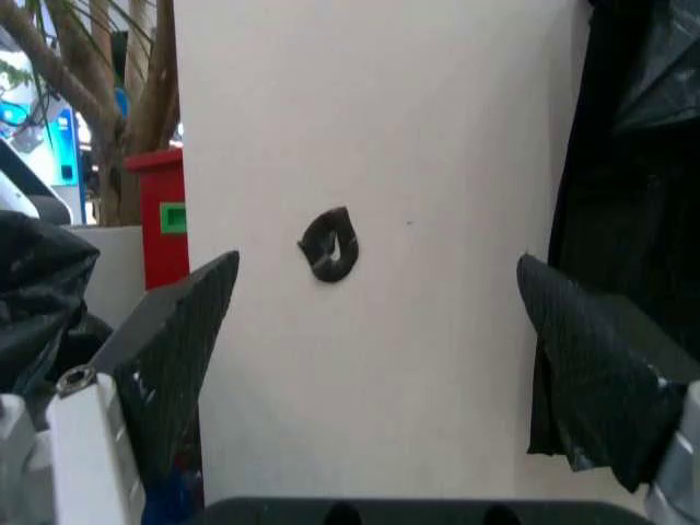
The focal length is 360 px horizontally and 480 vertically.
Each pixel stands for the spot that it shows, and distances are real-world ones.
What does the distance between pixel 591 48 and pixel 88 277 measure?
1.684 feet

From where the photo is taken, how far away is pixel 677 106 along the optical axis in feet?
0.934

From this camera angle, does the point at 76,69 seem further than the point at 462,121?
Yes

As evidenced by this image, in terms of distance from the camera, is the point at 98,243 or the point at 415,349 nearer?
the point at 415,349

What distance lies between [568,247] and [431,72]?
0.196 m

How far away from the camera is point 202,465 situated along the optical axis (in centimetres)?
47.3

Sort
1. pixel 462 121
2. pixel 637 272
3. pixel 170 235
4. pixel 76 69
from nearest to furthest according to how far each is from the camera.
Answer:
1. pixel 637 272
2. pixel 462 121
3. pixel 170 235
4. pixel 76 69

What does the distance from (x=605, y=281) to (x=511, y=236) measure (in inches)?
3.80

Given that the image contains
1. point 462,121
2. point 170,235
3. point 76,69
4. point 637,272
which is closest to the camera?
point 637,272

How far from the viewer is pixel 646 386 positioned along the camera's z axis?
0.072 metres

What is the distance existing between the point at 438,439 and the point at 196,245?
0.348m

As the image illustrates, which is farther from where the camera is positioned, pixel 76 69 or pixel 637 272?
pixel 76 69

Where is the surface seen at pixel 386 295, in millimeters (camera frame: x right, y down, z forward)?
(47, 28, 422)

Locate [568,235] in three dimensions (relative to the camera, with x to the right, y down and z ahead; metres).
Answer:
(0.210, -0.021, 0.336)

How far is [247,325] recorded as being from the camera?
17.59 inches

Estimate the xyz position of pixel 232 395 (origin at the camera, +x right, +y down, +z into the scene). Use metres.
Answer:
(-0.148, 0.127, 0.458)

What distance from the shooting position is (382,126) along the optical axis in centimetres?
40.4

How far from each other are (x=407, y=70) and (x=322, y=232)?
0.167 m

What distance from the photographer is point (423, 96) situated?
0.395 m

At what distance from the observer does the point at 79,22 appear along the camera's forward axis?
0.758m

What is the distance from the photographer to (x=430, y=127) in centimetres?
39.8

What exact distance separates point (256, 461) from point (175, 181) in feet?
1.187

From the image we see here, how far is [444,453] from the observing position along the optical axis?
1.410ft
